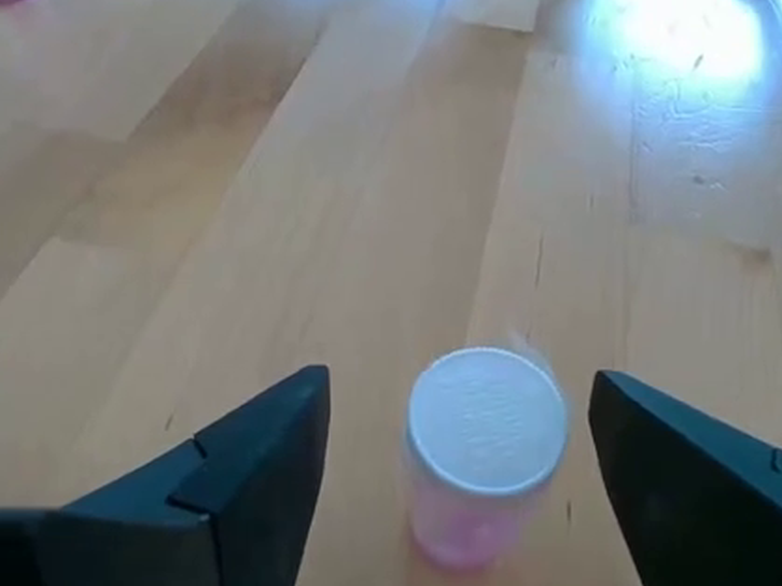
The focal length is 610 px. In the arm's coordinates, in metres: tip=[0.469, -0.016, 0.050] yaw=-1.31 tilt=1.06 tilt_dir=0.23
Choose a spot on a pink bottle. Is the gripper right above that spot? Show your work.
Pink bottle: at (488, 417)
Spot straight below the gripper: (464, 400)
Offset right in the image ~ 0.003 m
Offset up in the image ~ -0.009 m
Image right, in the arm's axes = (cos(yaw), sin(yaw)) = (cos(-1.31), sin(-1.31)) = (0.258, -0.966)
Image up, in the arm's axes = (-sin(yaw), cos(yaw)) = (0.966, 0.258)
Move = offset right * image right + offset up * image up = 0.003 * (0.258, -0.966) + (-0.009) * (0.966, 0.258) = (-0.008, -0.005) m
Goal = tip + move = (0.469, -0.016) + (-0.008, -0.005) = (0.461, -0.021) m
Distance to move = sqrt((-0.008)**2 + (-0.005)**2) = 0.009 m
Lined up (within 0.02 m)? 0.009 < 0.02, so yes
